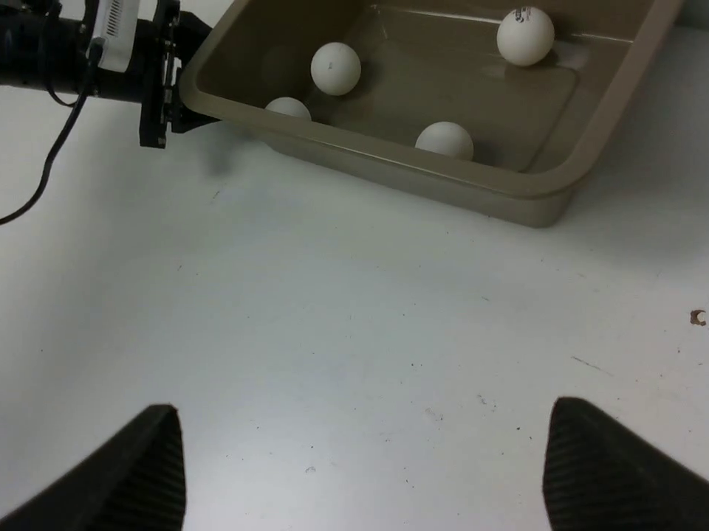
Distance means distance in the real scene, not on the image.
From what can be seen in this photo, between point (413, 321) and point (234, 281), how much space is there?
0.148m

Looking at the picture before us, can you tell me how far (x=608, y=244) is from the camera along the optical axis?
425 millimetres

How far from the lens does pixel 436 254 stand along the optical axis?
0.462 metres

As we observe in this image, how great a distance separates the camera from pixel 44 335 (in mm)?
538

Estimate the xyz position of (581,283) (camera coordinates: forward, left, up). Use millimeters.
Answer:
(418, -140, -11)

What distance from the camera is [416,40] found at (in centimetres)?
57.1

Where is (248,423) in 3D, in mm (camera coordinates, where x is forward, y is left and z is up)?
(439, 70, -105)

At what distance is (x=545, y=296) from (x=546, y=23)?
0.207 meters

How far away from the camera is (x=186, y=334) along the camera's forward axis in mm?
494

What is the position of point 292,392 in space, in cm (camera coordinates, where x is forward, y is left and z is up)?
(44.1, 4.1, -8.5)

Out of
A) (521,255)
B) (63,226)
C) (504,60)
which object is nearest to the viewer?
(521,255)

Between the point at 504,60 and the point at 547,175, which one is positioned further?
the point at 504,60

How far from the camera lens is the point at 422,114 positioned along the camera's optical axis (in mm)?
525

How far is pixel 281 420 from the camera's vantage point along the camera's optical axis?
0.433m

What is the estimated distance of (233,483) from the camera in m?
0.421

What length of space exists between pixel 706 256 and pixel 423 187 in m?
0.178

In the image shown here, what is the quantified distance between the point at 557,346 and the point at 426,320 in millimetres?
83

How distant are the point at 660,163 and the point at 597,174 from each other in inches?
1.53

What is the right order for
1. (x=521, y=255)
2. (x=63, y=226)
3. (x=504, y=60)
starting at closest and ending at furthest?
(x=521, y=255) → (x=504, y=60) → (x=63, y=226)

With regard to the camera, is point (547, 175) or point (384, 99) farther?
point (384, 99)

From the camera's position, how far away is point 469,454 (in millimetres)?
384

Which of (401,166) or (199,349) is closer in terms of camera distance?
(401,166)

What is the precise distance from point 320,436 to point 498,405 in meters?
0.111
